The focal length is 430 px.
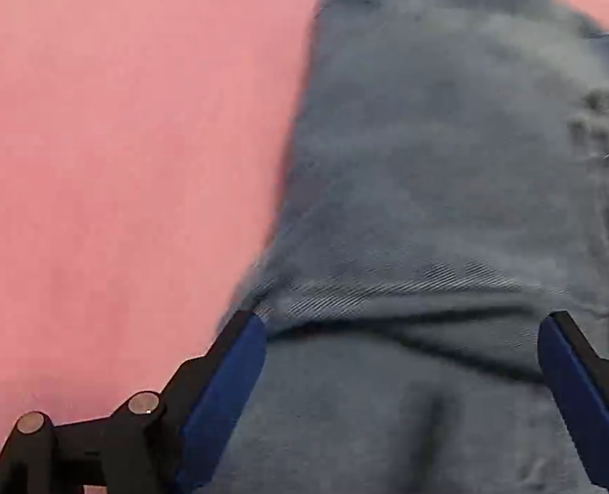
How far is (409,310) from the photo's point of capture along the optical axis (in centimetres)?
15.5

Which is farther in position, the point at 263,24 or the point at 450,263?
the point at 263,24

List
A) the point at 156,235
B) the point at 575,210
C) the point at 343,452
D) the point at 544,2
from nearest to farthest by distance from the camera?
1. the point at 343,452
2. the point at 156,235
3. the point at 575,210
4. the point at 544,2

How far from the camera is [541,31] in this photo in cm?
23.9

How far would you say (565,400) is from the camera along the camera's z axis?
0.082 meters

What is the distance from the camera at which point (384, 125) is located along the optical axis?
0.605 ft

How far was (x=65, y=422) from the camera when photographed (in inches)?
5.17

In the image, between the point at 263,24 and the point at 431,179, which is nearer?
the point at 431,179

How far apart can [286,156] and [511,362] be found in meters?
0.128

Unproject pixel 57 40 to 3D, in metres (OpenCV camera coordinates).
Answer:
(-0.144, -0.106, 0.192)

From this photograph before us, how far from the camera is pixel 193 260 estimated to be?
16.1cm

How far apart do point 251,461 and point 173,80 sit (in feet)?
0.548

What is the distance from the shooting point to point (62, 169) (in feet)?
0.545

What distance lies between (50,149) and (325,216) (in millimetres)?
129

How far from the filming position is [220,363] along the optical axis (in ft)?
0.299

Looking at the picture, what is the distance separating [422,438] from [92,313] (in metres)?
0.128

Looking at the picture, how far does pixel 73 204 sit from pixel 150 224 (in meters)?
0.037

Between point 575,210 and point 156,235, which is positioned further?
point 575,210

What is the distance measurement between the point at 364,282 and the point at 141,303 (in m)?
0.083

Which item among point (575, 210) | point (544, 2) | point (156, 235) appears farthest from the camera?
point (544, 2)

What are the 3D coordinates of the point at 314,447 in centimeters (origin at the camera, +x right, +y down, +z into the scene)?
(0.1, 6.9, 13.9)

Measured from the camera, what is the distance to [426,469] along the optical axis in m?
0.139

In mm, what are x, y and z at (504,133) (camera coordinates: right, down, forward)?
(101, -58, 197)
